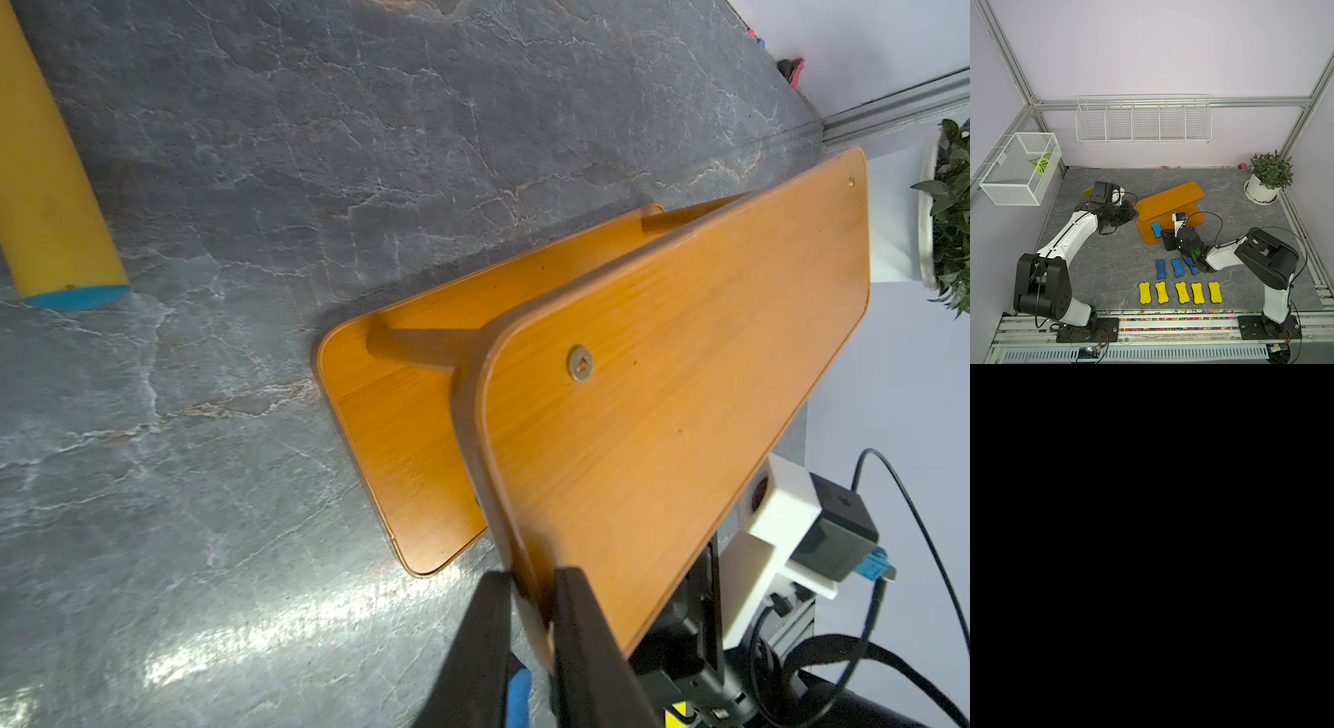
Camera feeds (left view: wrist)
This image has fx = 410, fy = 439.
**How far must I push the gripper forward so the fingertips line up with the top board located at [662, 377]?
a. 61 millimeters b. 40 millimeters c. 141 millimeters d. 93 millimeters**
b. 40 millimeters

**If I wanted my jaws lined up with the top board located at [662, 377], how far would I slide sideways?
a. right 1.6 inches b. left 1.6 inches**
a. right 1.6 inches

